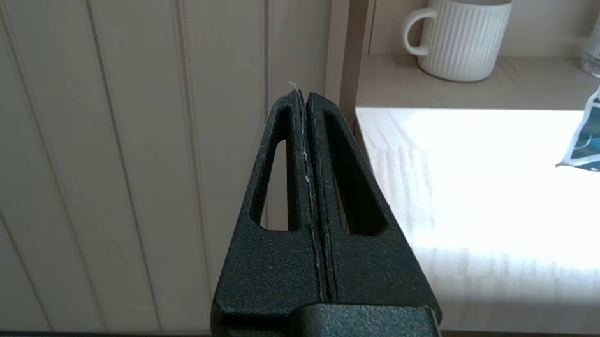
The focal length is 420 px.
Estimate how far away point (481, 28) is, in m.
0.433
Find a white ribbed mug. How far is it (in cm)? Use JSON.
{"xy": [467, 12], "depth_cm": 42.9}
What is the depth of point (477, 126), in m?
0.395
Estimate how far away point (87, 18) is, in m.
0.538
